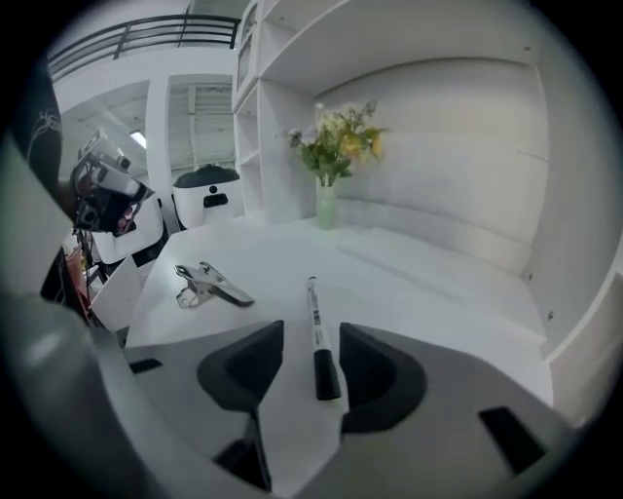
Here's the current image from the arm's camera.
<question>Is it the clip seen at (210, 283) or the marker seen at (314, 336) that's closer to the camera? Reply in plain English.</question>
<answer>The marker sits closer.</answer>
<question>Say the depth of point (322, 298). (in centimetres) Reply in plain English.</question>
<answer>Somewhere near 18.4 cm.</answer>
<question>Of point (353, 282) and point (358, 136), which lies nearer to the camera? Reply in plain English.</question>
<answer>Point (353, 282), by the look of it.</answer>
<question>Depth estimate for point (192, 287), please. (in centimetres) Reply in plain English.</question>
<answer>Maybe 17.8 cm.</answer>
